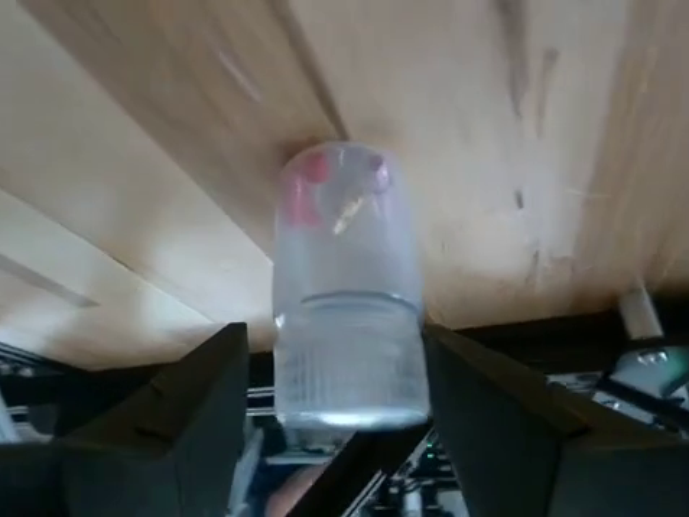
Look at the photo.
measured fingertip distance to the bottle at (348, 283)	1.4 cm.
